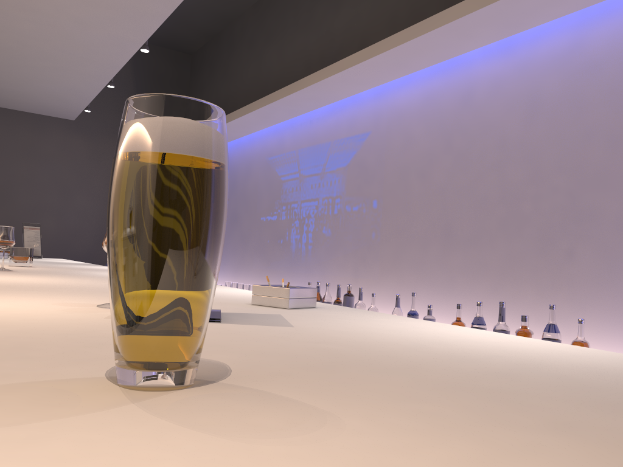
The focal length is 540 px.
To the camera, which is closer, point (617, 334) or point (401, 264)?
point (617, 334)

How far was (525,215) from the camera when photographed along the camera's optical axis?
2815mm

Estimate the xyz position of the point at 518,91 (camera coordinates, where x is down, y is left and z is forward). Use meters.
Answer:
(-0.77, -1.12, 2.91)

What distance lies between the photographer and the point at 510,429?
0.40 meters

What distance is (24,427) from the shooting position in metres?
0.34

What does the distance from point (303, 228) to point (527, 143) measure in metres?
2.22

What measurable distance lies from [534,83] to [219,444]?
2931 mm

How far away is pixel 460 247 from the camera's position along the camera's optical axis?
10.4 feet

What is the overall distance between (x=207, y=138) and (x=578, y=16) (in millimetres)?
2779

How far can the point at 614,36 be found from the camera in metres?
2.49

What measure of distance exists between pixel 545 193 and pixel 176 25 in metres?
5.32

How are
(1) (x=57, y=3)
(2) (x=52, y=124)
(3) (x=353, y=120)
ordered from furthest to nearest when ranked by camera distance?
(2) (x=52, y=124)
(3) (x=353, y=120)
(1) (x=57, y=3)

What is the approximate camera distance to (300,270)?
4.63m

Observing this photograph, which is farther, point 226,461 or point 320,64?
point 320,64

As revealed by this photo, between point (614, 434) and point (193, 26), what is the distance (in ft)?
22.7

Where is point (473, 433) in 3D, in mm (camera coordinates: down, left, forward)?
(144, -116, 389)

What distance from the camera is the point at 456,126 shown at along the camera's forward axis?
3.26m

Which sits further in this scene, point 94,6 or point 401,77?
point 401,77

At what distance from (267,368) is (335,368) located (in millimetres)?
78

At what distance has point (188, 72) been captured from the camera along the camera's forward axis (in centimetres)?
749

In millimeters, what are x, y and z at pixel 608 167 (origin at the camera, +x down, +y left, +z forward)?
(-302, -1357, 2469)

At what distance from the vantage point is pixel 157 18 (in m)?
3.19

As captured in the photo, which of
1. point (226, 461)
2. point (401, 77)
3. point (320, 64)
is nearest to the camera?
point (226, 461)
